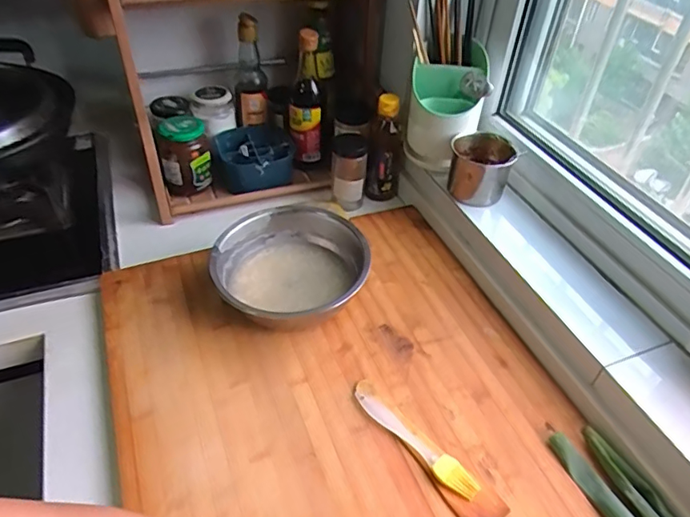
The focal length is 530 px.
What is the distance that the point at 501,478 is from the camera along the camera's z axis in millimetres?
544

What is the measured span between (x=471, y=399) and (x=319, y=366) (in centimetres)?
18.0

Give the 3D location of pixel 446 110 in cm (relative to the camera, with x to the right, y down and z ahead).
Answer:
(15.4, -22.6, 80.2)

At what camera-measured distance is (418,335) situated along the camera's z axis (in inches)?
26.45

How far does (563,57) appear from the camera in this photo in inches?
31.58

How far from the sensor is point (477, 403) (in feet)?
1.983

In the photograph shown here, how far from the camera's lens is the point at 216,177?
0.899 meters

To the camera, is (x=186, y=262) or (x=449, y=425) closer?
(x=449, y=425)

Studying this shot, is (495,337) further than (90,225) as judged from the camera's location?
No

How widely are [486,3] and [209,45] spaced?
0.459m

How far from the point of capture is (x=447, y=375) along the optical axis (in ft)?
2.067

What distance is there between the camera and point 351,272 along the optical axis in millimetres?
710

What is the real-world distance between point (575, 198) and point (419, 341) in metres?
0.312

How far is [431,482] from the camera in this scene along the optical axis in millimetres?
534

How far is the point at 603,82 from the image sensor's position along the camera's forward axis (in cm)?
84.5

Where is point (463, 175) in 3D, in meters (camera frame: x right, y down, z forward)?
(0.172, -0.120, 0.765)

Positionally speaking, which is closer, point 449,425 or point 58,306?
point 449,425

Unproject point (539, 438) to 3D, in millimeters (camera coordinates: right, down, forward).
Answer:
(213, 197, 574)

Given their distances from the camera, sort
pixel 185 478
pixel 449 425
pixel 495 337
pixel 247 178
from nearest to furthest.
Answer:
1. pixel 185 478
2. pixel 449 425
3. pixel 495 337
4. pixel 247 178

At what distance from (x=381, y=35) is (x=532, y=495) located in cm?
72.0

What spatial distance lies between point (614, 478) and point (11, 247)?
893 millimetres

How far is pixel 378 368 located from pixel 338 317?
0.088 meters

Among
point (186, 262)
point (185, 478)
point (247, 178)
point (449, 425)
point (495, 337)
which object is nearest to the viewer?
point (185, 478)
